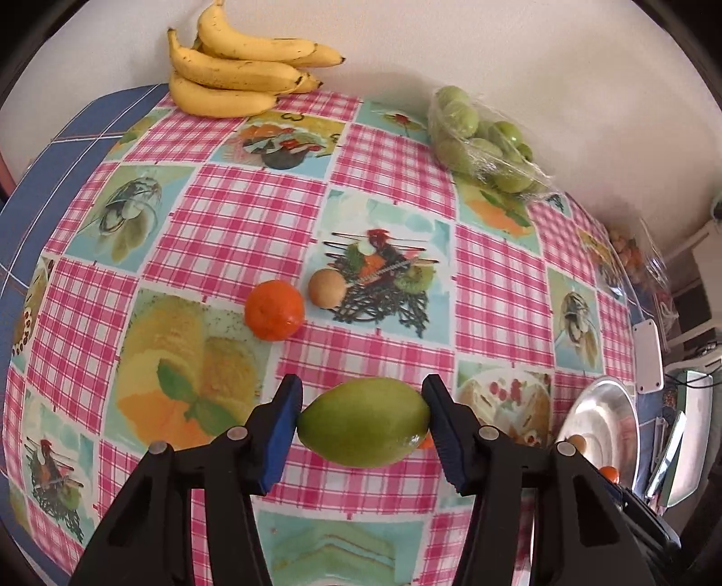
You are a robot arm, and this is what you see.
Which item is narrower across in real life, the tan round fruit at x=327, y=289 or the tangerine at x=274, y=309?
The tan round fruit.

Look at the green mango-like fruit at x=363, y=422. Is the tan round fruit at x=327, y=289 closer to the camera than that, or farther?
Farther.

To get the green mango-like fruit at x=363, y=422 over to the tangerine at x=274, y=309, would it have to move closer to the camera or farther from the camera?
Farther.

which way does the green mango-like fruit at x=363, y=422 move in the image to get to the tan round fruit at x=327, y=289, up or down?
Up.

In this photo, would you say the green mango-like fruit at x=363, y=422 is down or up from the tangerine at x=274, y=309?
Down.

